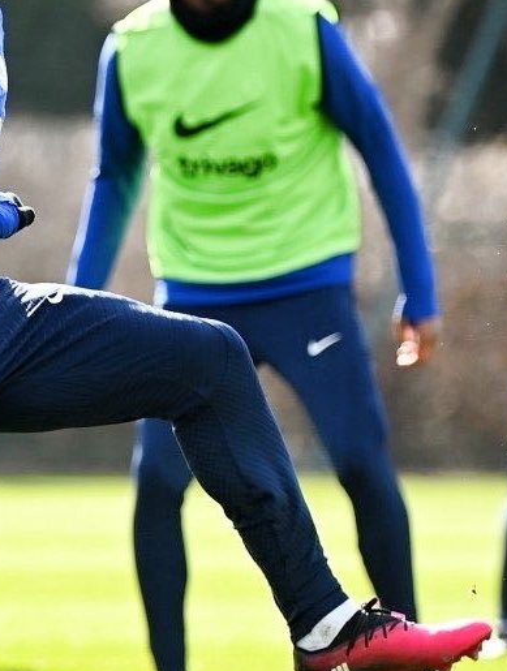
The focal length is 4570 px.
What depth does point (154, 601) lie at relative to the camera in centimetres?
1397

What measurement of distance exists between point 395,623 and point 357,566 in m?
17.8

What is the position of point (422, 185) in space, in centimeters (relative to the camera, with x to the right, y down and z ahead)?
(184, -162, 4948)

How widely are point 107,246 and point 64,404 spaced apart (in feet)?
13.7

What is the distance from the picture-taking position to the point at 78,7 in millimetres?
73006

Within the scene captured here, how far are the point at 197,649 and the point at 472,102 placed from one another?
2767 cm

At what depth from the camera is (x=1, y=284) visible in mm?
10085

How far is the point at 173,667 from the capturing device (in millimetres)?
13880

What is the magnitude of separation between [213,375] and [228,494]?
262mm

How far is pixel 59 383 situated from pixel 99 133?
458 cm

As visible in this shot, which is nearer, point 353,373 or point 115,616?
point 353,373

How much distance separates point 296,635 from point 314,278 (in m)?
3.71

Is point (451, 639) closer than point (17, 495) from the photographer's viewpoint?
Yes

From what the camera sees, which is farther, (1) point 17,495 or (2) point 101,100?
(1) point 17,495

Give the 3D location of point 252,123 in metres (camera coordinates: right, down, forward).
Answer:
(0.00, -0.63, 13.63)

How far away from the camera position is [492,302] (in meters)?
51.7

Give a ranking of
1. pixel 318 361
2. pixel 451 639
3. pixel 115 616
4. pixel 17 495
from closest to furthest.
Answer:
pixel 451 639, pixel 318 361, pixel 115 616, pixel 17 495

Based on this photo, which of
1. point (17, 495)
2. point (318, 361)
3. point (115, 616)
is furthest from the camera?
point (17, 495)

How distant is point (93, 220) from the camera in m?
14.2

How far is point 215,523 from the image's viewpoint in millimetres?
38558

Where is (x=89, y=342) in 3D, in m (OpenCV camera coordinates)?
(-0.36, 0.01, 9.91)

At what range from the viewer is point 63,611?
23182 mm

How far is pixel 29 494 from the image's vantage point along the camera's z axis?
45.4 meters
